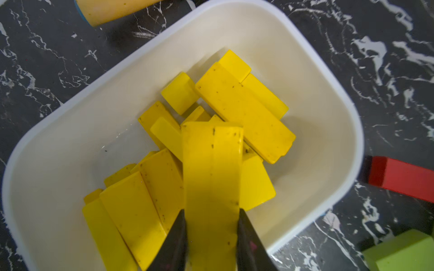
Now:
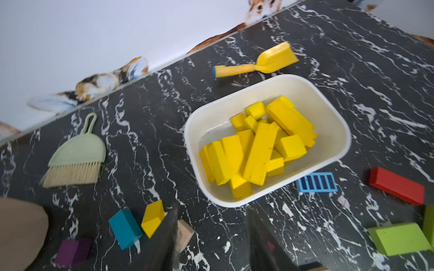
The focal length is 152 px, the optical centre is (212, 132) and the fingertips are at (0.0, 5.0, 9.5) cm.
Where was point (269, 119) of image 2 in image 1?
[207, 109]
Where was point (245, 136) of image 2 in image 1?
[159, 169]
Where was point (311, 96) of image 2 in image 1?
[282, 43]
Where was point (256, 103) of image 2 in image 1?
[179, 75]
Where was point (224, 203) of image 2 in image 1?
out of view
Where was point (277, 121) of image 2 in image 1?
[221, 116]
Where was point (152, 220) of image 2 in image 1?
out of view
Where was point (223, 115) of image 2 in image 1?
[122, 113]
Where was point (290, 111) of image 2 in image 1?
[241, 90]
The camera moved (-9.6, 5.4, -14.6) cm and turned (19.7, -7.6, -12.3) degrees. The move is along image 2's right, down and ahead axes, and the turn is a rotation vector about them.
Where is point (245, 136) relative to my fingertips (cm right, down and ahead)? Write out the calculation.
In image 1: (159, 169)
Lens distortion: small
With the camera's turn undone = (159, 169) rotated by (-19.7, 7.6, 12.3) degrees = (162, 216)
Disparity in x = 162 − 245 = -83 px
Pixels from centre = 162 − 212 = -50 px
Depth = (focal length × move right − pixels from centre × move ahead) / disparity = (152 × (-9.6) − (-50) × (-14.6)) / (-83) = (-1459.2 − 730) / (-83) = -2189.2 / (-83) = 26.4 cm
Right of the camera = (x − centre x) × depth / focal length = (245 − 212) × 26.4 / 152 = 5.7 cm
Down from the camera = (y − centre y) × depth / focal length = (136 − 132) × 26.4 / 152 = 0.7 cm
From the fingertips = (right, down, depth) − fingertips = (5.7, 0.7, 26.4) − (0.0, 5.0, 9.5) = (5.7, -4.3, 16.9) cm
Between the fingers? no
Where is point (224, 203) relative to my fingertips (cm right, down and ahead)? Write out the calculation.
In image 1: out of view, so can't triangulate
Estimated depth ≈ 20.5 cm
Right of the camera ≈ 1.6 cm
Down from the camera ≈ 9.1 cm
From the fingertips = (right, down, depth) − fingertips = (1.6, 9.1, 20.5) − (0.0, 5.0, 9.5) = (1.6, 4.1, 11.0) cm
Between the fingers? no
